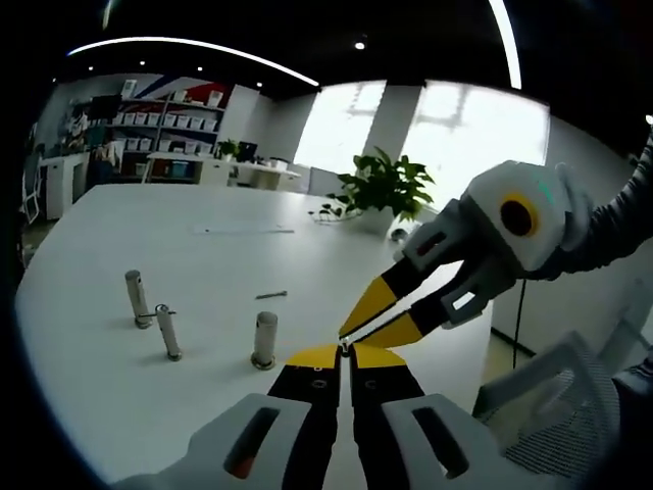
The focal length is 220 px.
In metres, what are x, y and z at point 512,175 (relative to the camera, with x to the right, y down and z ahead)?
(0.094, -0.041, 0.085)

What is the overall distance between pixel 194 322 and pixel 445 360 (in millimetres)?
352

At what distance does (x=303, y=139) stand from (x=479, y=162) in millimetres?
3496

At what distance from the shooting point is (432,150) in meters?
2.389

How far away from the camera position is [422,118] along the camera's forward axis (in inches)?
95.07

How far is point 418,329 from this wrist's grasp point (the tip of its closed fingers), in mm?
48

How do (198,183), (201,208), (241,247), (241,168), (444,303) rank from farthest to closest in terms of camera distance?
(241,168), (198,183), (201,208), (241,247), (444,303)

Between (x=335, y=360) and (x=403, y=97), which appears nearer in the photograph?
(x=335, y=360)

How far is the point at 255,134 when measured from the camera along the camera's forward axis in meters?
4.688

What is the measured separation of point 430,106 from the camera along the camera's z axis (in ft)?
7.616

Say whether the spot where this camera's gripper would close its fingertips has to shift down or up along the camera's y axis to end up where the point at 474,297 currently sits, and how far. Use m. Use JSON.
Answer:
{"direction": "up", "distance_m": 0.026}

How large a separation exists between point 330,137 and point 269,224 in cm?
363.0

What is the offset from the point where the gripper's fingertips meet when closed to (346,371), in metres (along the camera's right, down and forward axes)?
(0.004, 0.080, 0.105)

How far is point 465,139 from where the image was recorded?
2069 millimetres

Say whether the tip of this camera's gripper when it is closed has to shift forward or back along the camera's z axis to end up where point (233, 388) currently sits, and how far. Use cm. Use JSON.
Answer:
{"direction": "forward", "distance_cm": 3.8}

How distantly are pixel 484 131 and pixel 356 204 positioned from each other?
91.94 inches

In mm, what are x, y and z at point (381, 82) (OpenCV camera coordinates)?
(700, -2864, 2824)

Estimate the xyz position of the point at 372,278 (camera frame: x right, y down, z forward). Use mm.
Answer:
(75, 63, 485)

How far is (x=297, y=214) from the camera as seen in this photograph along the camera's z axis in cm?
81.4

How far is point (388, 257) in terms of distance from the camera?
0.658m

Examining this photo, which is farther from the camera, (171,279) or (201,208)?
(201,208)

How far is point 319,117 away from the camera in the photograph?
12.532ft

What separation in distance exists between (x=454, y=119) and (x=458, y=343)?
9.407 feet

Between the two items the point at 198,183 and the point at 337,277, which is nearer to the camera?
the point at 337,277

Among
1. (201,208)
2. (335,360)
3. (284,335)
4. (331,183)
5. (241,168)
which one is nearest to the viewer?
(335,360)

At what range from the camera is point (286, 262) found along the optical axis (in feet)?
1.405

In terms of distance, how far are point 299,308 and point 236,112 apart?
564.9 centimetres
